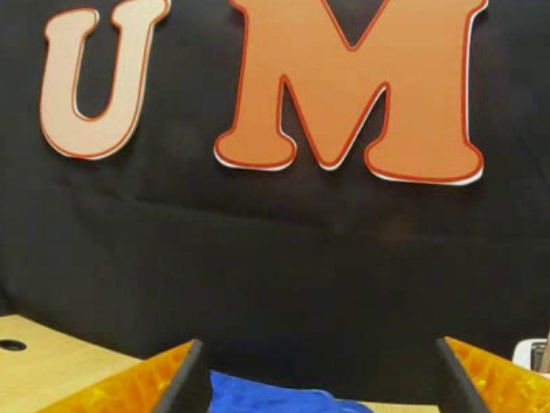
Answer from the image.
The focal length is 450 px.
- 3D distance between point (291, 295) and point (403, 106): 0.263 m
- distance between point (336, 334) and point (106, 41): 0.526 m
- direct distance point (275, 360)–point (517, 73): 0.454 m
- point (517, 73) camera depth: 0.369 m
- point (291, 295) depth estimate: 0.484 m
